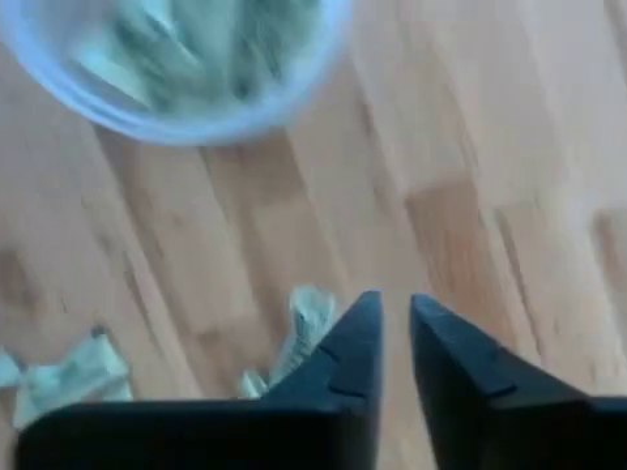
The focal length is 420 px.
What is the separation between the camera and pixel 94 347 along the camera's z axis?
0.224 m

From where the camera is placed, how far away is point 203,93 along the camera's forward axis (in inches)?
8.30

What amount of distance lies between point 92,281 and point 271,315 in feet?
0.299

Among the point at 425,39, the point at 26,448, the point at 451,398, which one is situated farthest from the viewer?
the point at 425,39

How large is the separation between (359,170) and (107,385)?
16.8 cm

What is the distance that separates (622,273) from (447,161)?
4.53 inches

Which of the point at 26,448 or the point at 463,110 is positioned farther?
the point at 463,110

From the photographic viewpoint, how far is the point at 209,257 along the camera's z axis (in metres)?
0.222

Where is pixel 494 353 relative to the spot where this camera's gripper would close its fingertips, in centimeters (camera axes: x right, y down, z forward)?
(0.8, 0.1, -3.8)

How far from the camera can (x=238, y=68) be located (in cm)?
20.9

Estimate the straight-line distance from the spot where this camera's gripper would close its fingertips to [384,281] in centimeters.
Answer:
11.3

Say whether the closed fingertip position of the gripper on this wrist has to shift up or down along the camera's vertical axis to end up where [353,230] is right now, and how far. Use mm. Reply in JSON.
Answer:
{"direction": "up", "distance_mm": 21}

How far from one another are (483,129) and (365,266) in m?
0.094

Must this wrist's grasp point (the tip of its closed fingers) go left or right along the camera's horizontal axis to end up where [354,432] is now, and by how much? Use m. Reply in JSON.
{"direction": "left", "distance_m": 0.018}

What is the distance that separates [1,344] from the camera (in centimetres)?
23.0

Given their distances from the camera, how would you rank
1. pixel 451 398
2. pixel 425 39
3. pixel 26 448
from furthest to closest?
pixel 425 39 → pixel 451 398 → pixel 26 448

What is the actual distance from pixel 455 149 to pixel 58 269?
210 mm

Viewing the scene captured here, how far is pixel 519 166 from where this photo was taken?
0.693 ft

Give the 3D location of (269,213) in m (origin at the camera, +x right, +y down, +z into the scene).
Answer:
(-0.021, -0.011, 0.219)

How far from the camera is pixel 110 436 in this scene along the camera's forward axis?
0.123ft

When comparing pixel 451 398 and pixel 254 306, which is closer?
pixel 451 398

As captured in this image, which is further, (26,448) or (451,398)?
(451,398)

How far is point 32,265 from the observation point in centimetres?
22.6

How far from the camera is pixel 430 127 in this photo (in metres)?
0.212

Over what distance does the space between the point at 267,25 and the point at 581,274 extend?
0.207 meters

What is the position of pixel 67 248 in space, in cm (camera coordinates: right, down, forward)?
(-12.2, 0.7, 22.5)

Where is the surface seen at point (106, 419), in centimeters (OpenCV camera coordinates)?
(-1.7, 1.5, 3.7)
